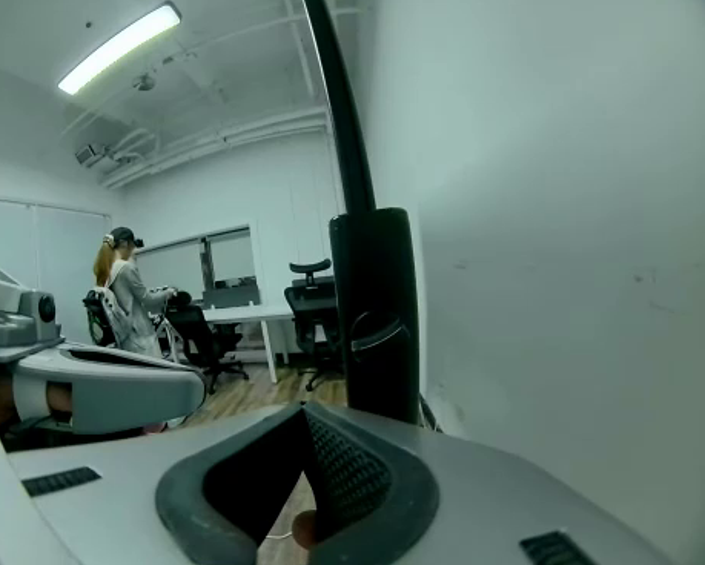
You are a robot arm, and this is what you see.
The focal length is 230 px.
What's the distance to the spot at x=171, y=158 from the camera position? Reply in plain English. -> Approximately 2.17 m.
What's the camera's distance to the spot at x=183, y=252? Reply in plain English. -> 2.66 m.
What's the range from the camera to the spot at x=212, y=367? Reply in plain English. -> That's 2.23 m.
